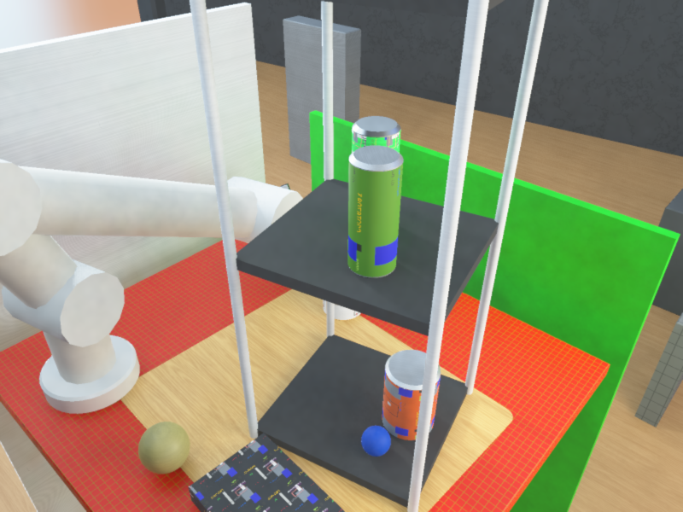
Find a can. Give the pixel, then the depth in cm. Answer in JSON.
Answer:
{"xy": [405, 393], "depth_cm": 74.1}

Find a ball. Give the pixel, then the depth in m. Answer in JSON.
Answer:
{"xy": [164, 447], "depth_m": 0.735}

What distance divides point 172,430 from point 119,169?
1.853 feet

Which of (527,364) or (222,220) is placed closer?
(222,220)

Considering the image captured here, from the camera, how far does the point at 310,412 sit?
32.95 inches

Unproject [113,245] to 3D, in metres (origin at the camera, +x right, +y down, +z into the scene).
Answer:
(-0.462, -0.022, 1.153)

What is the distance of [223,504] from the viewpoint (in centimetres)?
70.1

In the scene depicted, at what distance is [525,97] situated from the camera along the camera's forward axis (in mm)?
618

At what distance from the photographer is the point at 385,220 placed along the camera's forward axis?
570 millimetres

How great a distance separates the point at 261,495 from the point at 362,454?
14.7 centimetres

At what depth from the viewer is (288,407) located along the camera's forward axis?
2.771ft

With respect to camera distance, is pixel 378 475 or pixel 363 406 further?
pixel 363 406

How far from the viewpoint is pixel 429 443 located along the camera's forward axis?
0.793 metres

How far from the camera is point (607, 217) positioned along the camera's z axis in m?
0.937

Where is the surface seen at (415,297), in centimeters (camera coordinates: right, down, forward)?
(7.6, 4.3, 58.7)

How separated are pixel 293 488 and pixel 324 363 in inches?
9.32

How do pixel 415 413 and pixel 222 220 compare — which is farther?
pixel 415 413

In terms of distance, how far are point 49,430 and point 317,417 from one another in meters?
0.390

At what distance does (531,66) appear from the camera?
59.9 cm
